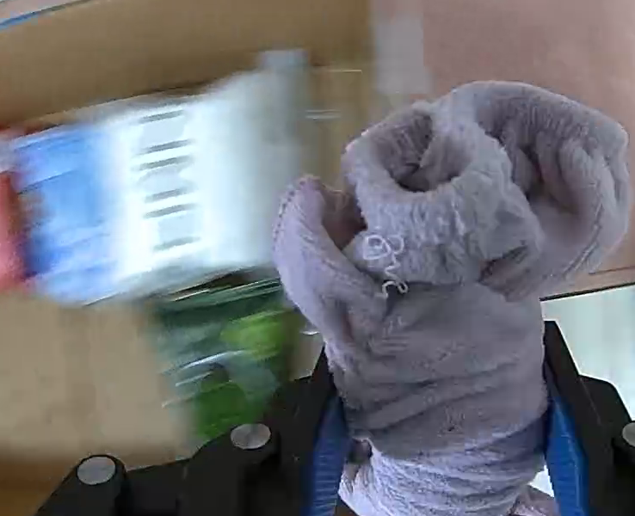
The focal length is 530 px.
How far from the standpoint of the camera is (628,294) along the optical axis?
0.298 m

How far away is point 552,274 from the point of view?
8.5cm

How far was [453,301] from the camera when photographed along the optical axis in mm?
82

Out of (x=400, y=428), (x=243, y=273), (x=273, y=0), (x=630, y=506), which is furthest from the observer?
(x=243, y=273)

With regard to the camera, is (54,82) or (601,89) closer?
(54,82)

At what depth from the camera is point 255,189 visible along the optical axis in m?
0.256

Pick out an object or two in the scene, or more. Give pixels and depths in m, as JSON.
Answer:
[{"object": "rolled lilac fleece cloth", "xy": [446, 267], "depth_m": 0.080}]

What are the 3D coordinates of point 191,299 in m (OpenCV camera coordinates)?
(-0.065, 0.022, 0.265)

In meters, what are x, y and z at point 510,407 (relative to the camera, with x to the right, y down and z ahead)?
(0.032, 0.026, 0.083)

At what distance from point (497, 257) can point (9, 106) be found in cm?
31.2

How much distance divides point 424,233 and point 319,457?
0.039 meters

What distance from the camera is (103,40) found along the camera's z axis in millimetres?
230

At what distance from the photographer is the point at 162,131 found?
244 mm

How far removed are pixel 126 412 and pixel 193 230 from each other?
143 mm

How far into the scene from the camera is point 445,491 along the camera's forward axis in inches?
3.62

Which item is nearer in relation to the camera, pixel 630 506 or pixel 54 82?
pixel 630 506

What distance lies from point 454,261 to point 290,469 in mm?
41

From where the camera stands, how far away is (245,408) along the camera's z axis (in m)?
0.261
